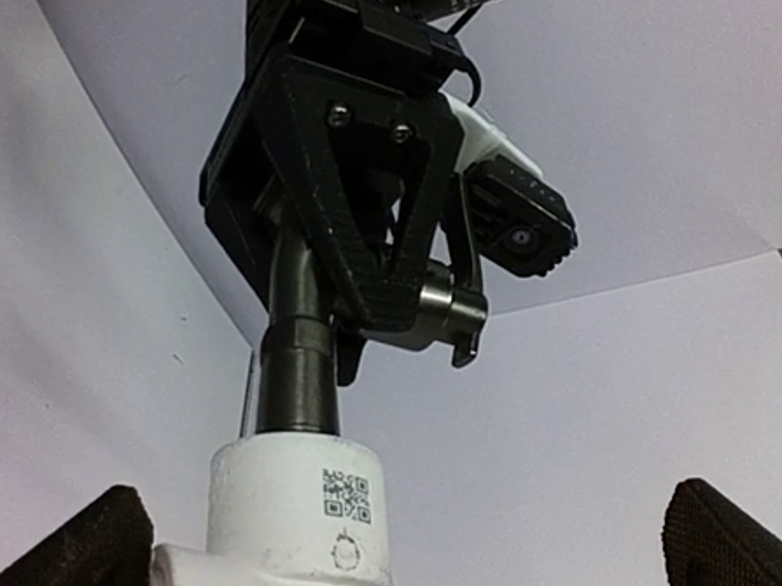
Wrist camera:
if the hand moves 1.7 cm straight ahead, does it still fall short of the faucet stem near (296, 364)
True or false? true
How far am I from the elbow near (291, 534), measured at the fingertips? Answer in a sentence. Distance is 2 cm.
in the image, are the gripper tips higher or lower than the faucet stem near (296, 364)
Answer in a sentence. The gripper tips are lower in the image.
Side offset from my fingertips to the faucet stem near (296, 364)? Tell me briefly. Approximately 3 cm left.
